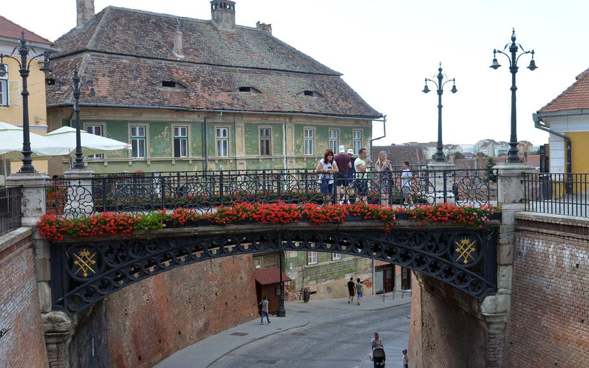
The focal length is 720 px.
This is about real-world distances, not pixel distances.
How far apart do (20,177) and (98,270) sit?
264 cm

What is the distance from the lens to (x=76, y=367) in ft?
57.0

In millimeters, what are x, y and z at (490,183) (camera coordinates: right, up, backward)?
(4793, 8, -17641)

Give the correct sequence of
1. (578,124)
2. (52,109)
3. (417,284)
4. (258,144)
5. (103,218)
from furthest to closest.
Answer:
(258,144) → (52,109) → (417,284) → (578,124) → (103,218)

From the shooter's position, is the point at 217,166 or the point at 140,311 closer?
the point at 140,311

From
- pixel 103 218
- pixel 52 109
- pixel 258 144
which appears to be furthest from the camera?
pixel 258 144

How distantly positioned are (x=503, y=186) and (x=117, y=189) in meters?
9.14

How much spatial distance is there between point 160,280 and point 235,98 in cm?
1231

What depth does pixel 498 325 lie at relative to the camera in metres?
16.9

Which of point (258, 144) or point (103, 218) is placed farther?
point (258, 144)

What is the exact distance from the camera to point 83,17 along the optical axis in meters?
37.5

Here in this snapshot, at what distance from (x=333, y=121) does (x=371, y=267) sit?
10062 millimetres

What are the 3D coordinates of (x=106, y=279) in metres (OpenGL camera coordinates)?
(-4.21, -2.14, -16.20)

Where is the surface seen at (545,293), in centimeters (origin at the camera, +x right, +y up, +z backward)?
(534, -232, -1539)

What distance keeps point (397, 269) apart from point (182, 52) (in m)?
19.9

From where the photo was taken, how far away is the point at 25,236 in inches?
586

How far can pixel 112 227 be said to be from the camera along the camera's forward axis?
51.0 ft

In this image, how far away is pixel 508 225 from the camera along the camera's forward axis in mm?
16594

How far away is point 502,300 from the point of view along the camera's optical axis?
16.8 m

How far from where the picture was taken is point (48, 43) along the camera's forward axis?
26719 mm

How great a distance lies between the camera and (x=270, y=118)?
37938 mm

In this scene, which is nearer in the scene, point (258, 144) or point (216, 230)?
point (216, 230)

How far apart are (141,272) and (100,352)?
5633mm
